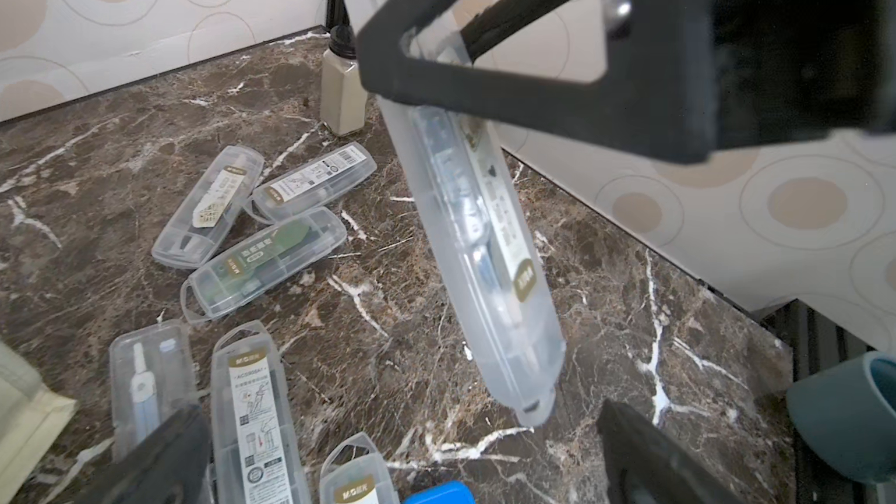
[INFO] the white barcode label @ (x=346, y=157) sideways correction: Left: 0.058 meters
